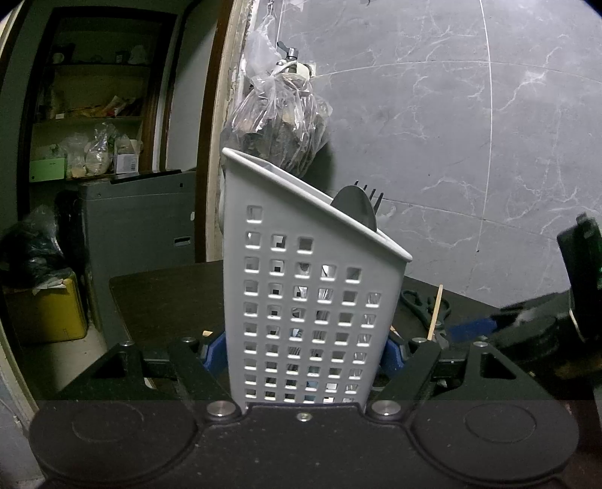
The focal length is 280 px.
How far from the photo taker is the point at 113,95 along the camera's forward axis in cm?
124.9

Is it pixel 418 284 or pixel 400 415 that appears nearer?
pixel 400 415

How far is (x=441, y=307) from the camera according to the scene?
1.283ft

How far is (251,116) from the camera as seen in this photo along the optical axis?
452 mm

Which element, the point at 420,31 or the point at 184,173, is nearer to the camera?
the point at 420,31

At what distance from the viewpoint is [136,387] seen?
0.061 metres

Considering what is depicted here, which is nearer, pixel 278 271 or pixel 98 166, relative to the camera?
pixel 278 271

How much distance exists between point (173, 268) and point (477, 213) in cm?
52.7

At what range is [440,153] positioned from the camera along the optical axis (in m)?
0.444

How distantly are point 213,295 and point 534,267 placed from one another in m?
0.505

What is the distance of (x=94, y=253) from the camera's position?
805mm

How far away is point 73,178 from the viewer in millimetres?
1230

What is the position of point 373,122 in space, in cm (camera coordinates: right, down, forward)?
(14.4, -28.6, 52.7)

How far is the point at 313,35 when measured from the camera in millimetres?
582

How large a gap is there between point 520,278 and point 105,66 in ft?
7.200

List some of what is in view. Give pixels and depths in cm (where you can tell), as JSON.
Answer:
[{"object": "white perforated utensil caddy", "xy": [309, 301], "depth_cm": 10.2}, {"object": "yellow box", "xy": [49, 312]}, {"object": "fork", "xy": [371, 196]}, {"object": "grey appliance", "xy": [139, 222], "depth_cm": 91.0}, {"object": "dark spoon", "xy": [356, 211]}]

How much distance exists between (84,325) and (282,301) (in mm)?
1578

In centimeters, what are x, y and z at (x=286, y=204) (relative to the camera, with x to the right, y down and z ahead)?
(-0.6, -1.8, 9.1)
